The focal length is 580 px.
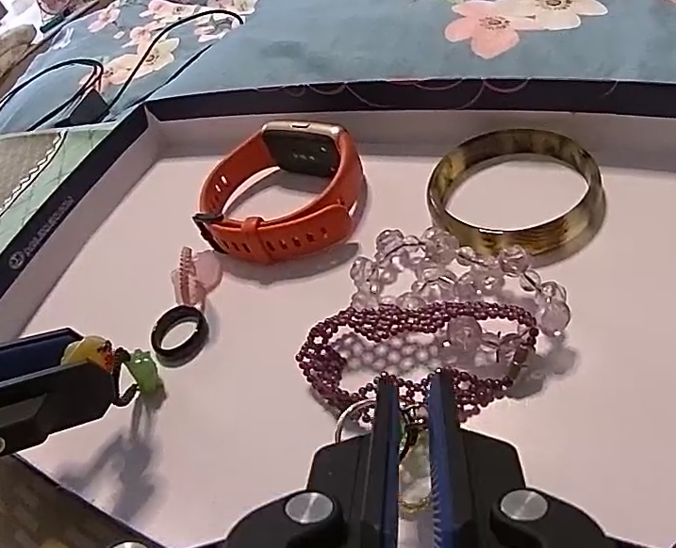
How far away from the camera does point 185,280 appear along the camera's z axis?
216mm

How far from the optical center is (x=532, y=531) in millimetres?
72

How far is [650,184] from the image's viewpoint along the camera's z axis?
18.3 centimetres

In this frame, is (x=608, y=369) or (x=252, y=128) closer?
(x=608, y=369)

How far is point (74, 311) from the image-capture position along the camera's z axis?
9.48 inches

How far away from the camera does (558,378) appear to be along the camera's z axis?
0.486 feet

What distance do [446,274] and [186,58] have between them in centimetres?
67.7

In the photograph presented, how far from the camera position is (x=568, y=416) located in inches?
5.51

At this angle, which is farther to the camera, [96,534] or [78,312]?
[78,312]

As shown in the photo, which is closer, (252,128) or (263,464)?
(263,464)

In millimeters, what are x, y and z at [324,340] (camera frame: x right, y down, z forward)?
(-4, 20, 174)

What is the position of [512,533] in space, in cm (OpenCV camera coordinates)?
(2.4, 3.7, 7.4)

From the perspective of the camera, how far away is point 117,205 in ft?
0.953

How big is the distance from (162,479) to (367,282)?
0.304ft

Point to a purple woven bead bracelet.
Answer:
[420,343]

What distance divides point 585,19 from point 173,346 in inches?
15.88

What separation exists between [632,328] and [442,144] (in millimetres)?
113

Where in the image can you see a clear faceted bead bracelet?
(462, 267)

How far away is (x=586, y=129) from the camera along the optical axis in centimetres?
19.6
